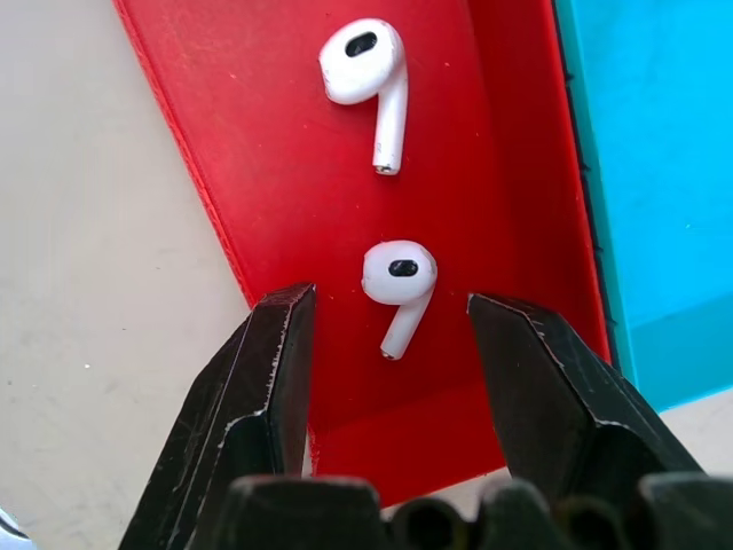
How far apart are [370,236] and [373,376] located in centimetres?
3.8

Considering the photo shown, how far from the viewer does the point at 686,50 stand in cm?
11.5

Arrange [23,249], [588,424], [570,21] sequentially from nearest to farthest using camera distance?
[588,424]
[570,21]
[23,249]

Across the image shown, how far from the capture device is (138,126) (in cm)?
10.7

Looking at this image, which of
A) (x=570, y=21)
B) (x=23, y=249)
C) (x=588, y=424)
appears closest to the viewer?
(x=588, y=424)

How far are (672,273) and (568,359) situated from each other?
8.4cm

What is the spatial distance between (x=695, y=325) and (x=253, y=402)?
0.421 ft

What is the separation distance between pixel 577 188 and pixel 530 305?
24 millimetres

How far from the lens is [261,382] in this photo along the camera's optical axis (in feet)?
0.214

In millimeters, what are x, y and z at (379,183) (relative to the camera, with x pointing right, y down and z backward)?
(5, -23, -116)

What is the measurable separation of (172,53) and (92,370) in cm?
8.6

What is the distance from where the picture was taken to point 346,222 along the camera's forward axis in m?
0.118

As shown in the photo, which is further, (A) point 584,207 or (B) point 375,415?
(B) point 375,415

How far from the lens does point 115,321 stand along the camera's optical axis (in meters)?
0.120

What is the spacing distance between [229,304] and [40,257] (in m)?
0.049

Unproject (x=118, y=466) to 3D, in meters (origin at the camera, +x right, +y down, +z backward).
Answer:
(-0.072, 0.057, -0.132)

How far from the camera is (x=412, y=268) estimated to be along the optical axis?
4.44 inches

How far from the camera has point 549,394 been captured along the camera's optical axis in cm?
7.0

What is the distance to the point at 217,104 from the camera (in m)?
0.110

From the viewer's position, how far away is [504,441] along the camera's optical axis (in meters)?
0.086

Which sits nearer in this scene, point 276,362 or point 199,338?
point 276,362

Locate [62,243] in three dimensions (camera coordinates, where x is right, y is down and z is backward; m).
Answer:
(-0.076, -0.008, -0.114)
